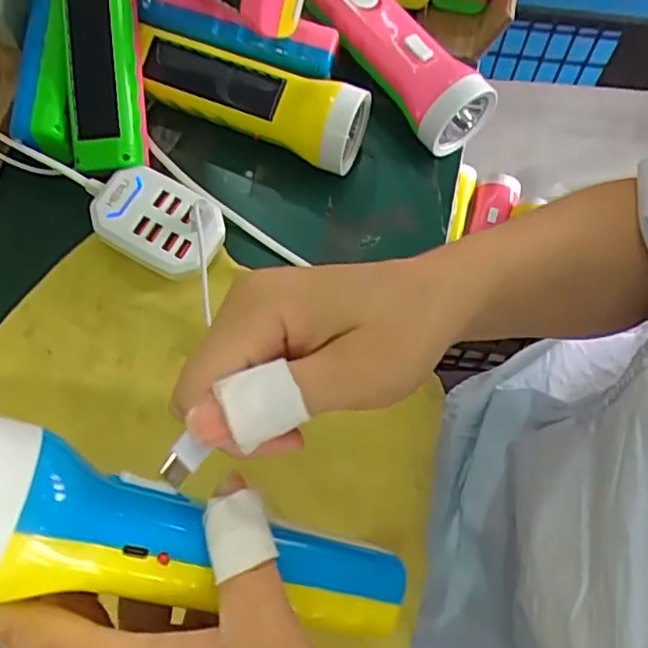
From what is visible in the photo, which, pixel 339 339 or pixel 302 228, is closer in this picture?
pixel 339 339

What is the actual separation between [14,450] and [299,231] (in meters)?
0.25

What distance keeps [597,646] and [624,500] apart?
0.06 metres

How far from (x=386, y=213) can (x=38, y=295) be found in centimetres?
22.2

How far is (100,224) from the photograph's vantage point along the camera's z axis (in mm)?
374

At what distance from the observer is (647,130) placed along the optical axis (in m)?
0.90

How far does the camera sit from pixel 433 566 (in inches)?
17.92

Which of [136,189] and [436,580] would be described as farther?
[436,580]

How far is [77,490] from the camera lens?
0.672ft

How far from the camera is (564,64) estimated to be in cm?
86.3

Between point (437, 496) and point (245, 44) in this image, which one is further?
point (437, 496)

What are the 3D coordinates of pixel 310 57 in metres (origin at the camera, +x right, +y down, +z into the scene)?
(-0.009, -0.177, 0.427)

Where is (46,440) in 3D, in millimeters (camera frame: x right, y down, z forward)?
(-90, 38, 209)

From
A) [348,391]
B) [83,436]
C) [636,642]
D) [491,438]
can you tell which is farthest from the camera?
[491,438]

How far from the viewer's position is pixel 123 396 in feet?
1.18

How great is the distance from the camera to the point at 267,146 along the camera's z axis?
0.42 meters

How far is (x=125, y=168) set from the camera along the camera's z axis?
0.39m

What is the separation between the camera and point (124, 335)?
377 mm

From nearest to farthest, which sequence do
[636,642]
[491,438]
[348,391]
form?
1. [348,391]
2. [636,642]
3. [491,438]

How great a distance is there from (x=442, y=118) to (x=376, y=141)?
6.1 centimetres

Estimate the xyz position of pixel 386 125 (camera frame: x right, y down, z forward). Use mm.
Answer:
(43, -138, 448)

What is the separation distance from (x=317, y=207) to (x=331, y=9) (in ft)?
0.48

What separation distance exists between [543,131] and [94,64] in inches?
27.02
